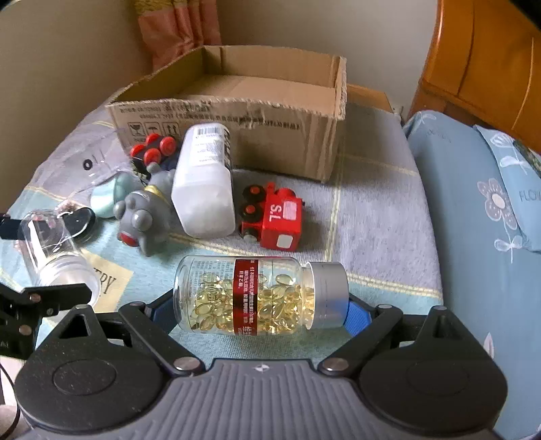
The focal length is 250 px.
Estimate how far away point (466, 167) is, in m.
0.439
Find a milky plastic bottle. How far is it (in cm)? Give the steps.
Position in the image: (202, 194)
Endpoints: (173, 183), (231, 179)
Span in pixels = √((231 − 173)² + (183 − 179)²) = 58 px
Actual span ≈ 4.1 cm
Depth = focal length × actual span / span in pixels = 250 × 4.1 / 58 = 17.7 cm
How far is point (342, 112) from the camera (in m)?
0.193
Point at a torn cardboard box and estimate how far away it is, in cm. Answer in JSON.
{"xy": [279, 81], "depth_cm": 37.4}
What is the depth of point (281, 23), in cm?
68.7
